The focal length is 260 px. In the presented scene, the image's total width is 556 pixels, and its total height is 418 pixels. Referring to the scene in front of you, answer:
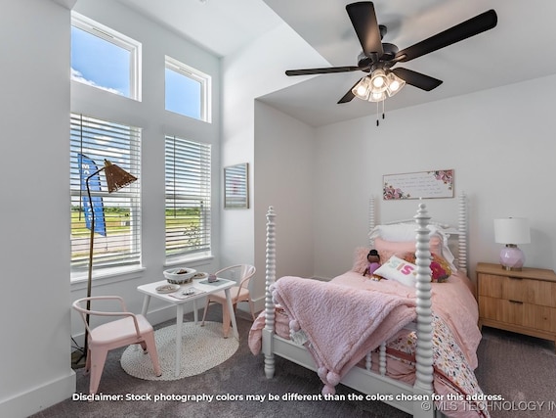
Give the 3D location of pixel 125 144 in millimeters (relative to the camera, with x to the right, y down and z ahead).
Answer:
(-1619, -689, 2814)

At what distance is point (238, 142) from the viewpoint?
3.41 metres

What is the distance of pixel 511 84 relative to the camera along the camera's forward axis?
270 centimetres

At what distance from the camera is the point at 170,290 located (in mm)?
2235

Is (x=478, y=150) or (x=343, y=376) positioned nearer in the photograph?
(x=343, y=376)

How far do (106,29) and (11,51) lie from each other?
1.34 meters

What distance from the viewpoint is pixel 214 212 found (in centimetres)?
365

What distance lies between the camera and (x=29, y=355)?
1.70 m

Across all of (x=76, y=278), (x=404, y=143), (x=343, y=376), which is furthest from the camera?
(x=404, y=143)

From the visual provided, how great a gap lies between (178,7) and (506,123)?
377 centimetres

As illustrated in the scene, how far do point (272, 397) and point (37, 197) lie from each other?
81.0 inches

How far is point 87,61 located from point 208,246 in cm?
238

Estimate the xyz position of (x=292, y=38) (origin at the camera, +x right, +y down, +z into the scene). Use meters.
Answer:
(0.17, -1.83, 2.76)

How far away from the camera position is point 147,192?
2946 millimetres

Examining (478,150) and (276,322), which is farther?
(478,150)

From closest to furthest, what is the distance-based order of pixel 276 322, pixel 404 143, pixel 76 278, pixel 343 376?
1. pixel 343 376
2. pixel 276 322
3. pixel 76 278
4. pixel 404 143

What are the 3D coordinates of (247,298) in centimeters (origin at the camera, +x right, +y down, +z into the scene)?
(-33, 100, 289)

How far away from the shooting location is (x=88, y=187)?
2269 mm

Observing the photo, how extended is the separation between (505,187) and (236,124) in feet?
10.7

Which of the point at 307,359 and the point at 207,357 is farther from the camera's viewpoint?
the point at 207,357

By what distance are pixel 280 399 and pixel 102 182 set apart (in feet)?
8.03

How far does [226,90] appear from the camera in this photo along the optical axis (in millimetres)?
3574

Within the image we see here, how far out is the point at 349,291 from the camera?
159 centimetres
